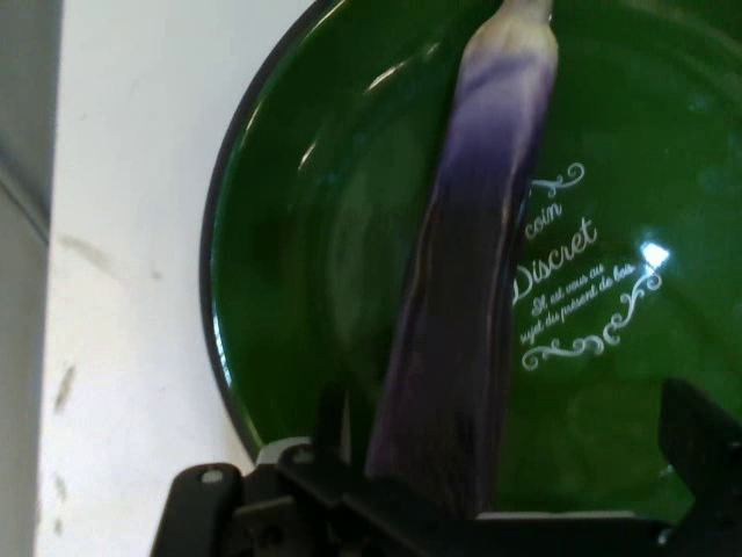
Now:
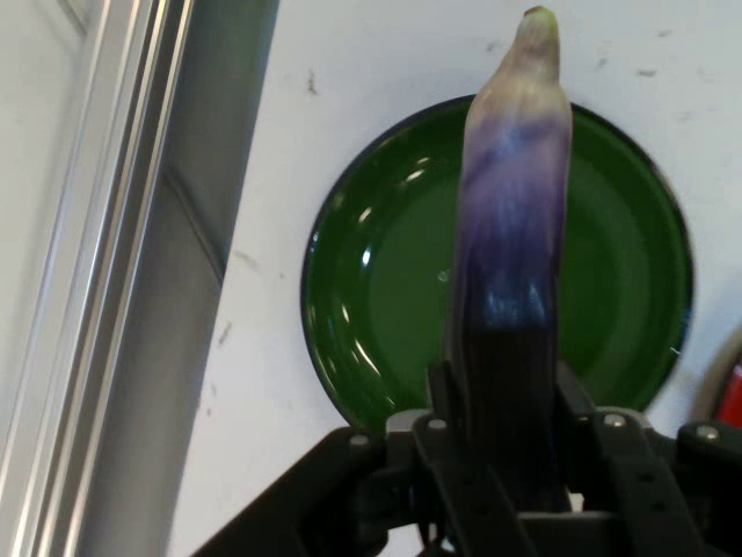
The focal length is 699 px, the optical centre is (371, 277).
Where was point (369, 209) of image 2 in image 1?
[313, 142]
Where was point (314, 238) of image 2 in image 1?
[215, 209]
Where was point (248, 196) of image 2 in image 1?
[70, 134]
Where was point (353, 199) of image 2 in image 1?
[279, 128]
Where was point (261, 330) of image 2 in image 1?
[132, 372]
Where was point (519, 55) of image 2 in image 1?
moved
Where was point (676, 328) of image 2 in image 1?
out of view
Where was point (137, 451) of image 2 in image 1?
out of view
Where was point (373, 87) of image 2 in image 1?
out of view
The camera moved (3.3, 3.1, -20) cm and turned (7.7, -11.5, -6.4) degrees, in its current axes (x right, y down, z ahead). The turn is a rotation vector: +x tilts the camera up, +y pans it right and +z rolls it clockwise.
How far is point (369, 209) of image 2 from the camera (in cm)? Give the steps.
In image 1: (313, 142)
Lens distortion: small
Without the rotation = (313, 142) rotated by (-7.7, 11.5, 6.4) degrees = (464, 239)
Parallax in x = 464 − 369 = 95 px
Pixels from centre = 464 − 371 = 93 px
Depth = (focal length × move right − pixels from centre × move ahead) / parallax = (699 × 3.3 − 93 × (-20)) / 95 = (2306.7 − (-1860)) / 95 = 4166.7 / 95 = 43.9 cm
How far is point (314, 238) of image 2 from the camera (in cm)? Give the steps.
In image 1: (215, 209)
Lens distortion: small
Without the rotation = (215, 209) rotated by (-7.7, 11.5, 6.4) degrees = (361, 295)
Parallax in y = 295 − 238 = 57 px
Pixels from centre = 295 − 277 = 18 px
Depth = (focal length × move down − pixels from centre × move ahead) / parallax = (699 × 3.1 − 18 × (-20)) / 57 = (2166.9 − (-360)) / 57 = 2526.9 / 57 = 44.3 cm
